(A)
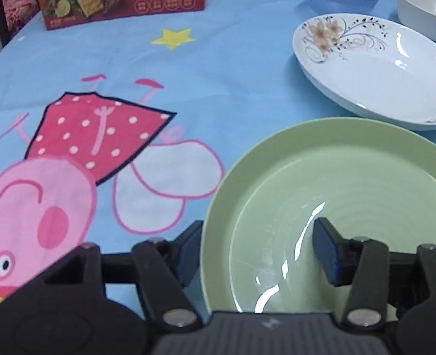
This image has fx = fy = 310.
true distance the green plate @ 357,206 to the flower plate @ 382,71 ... 18.0 centimeters.
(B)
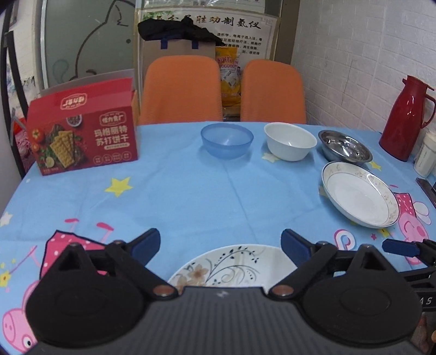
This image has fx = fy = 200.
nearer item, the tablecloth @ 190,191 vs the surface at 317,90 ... The tablecloth @ 190,191.
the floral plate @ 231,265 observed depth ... 19.8 centimeters.
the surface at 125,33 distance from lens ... 95.2 centimeters.
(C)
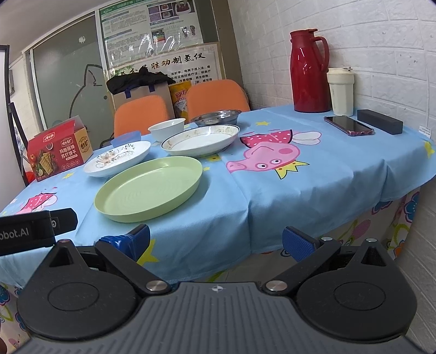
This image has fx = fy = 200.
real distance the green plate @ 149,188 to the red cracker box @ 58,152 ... 47.2 centimeters.
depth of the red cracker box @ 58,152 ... 52.4 centimeters.
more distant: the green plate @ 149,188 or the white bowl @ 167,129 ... The white bowl.
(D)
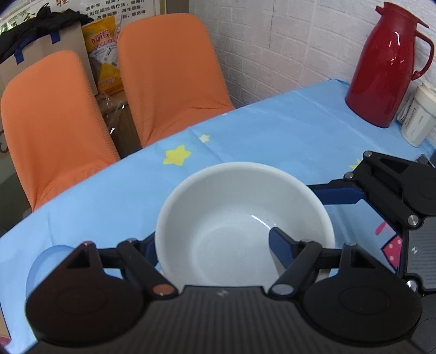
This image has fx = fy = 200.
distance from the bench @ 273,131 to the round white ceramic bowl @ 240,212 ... 19.7 centimeters.
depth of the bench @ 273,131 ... 30.9 centimeters.
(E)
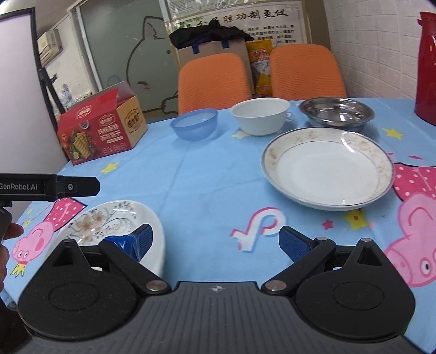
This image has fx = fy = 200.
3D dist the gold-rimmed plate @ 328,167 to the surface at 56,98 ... 84.9 centimeters.
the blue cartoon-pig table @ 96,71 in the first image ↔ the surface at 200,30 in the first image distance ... 12.4 centimeters.
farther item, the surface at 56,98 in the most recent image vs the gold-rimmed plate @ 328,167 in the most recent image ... The surface at 56,98 in the most recent image.
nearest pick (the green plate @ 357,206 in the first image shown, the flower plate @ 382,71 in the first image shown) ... The green plate.
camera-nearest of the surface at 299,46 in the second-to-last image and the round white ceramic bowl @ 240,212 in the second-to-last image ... The round white ceramic bowl @ 240,212 in the second-to-last image.
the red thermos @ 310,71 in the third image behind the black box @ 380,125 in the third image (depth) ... 18.1 centimeters.
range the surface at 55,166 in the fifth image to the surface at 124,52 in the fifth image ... 115.5 centimeters.
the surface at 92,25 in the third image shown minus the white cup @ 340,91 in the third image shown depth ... 62.7 centimeters.
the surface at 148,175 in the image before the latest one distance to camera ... 24.6 centimeters.
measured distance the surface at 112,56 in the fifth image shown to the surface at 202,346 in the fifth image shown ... 185.8 centimeters.
